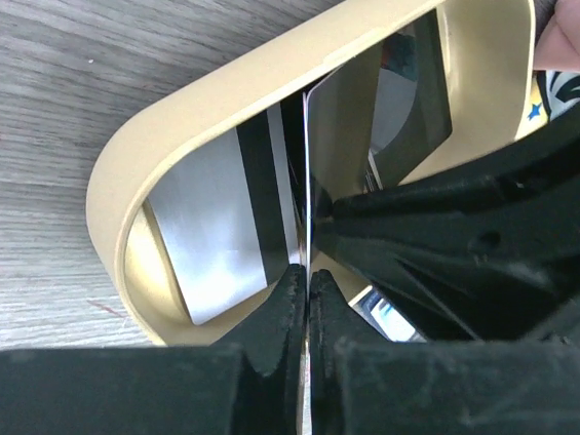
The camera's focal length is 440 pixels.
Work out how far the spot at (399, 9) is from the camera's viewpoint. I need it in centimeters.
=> 14.1 cm or so.
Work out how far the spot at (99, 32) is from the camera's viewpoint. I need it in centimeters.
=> 12.9 cm or so.
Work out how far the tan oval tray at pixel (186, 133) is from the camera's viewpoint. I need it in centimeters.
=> 11.6 cm or so.
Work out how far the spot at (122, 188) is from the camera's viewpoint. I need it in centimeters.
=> 11.6 cm or so.
